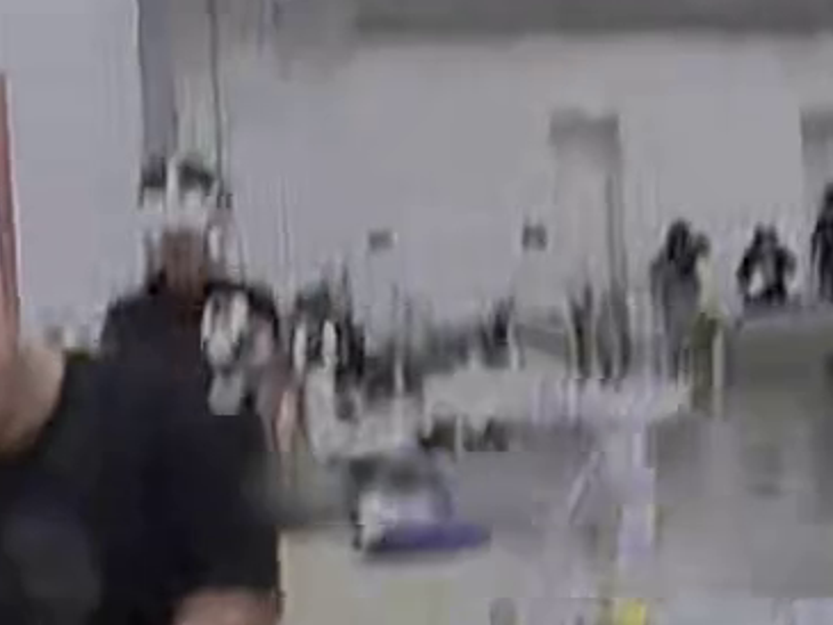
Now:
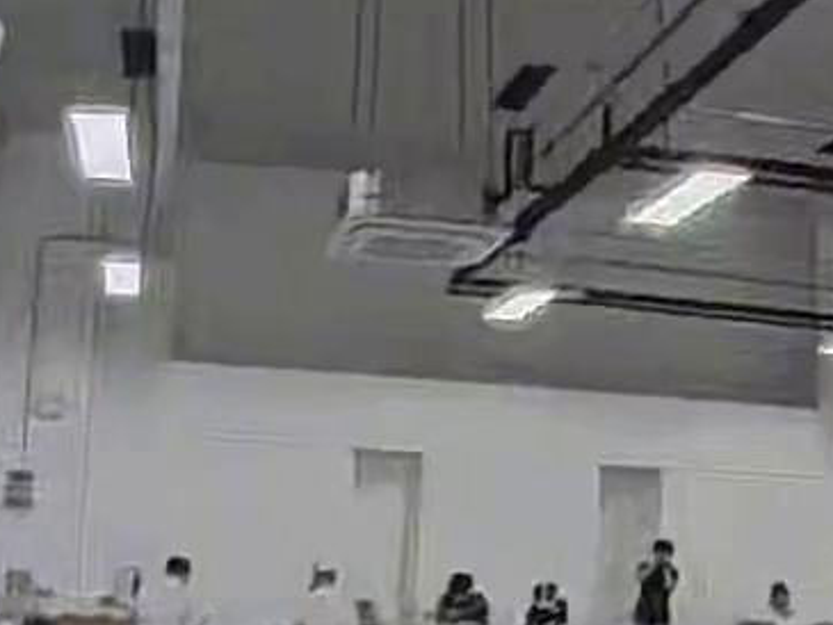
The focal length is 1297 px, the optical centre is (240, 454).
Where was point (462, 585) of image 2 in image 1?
[677, 234]
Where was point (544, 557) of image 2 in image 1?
[753, 207]
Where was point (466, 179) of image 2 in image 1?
out of view
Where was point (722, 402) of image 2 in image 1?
out of view
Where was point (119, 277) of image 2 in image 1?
out of view
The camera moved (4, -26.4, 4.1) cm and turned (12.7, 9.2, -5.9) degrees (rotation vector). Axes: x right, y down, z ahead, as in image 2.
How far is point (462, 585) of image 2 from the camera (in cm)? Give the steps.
Match in image 1: (677, 234)
Lens distortion: too large to triangulate
Depth by eye ≈ 919.1 cm
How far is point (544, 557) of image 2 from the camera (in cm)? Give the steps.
Match in image 1: (753, 207)
Lens distortion: too large to triangulate
Depth by eye ≈ 934.0 cm
